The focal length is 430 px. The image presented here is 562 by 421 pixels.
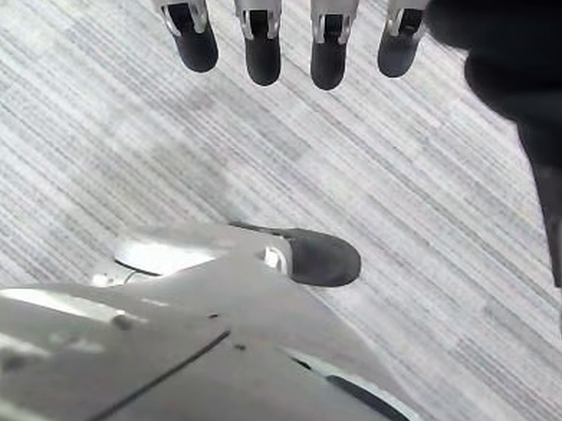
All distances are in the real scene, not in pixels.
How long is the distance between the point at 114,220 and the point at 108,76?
0.609ft

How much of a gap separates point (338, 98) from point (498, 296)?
342mm

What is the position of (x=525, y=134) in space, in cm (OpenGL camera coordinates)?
(4.1, 1.3, -7.0)

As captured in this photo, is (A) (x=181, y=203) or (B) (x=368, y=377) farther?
(A) (x=181, y=203)

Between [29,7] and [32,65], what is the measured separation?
7.7cm

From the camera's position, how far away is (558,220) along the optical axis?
3.01 inches

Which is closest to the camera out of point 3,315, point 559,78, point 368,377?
point 559,78

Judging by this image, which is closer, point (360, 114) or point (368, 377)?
point (368, 377)

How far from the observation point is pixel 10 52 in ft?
1.86

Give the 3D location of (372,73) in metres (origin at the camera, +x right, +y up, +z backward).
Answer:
(0.129, 0.191, -0.590)

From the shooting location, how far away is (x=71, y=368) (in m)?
0.11

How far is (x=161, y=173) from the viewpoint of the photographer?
1.862 ft

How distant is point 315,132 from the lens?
1.905 feet

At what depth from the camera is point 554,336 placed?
572 mm

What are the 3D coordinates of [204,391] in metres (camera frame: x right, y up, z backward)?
(-0.018, -0.043, -0.111)

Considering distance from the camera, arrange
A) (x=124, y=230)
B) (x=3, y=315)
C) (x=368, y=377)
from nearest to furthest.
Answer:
(x=3, y=315), (x=368, y=377), (x=124, y=230)

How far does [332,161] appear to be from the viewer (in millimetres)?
579

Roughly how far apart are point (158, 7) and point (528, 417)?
0.64m

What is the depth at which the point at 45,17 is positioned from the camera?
57.1 cm

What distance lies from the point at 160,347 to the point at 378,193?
48.5 cm

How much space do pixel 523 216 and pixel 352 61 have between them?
12.57 inches

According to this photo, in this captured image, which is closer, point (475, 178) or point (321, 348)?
point (321, 348)

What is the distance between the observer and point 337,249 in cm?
57.1
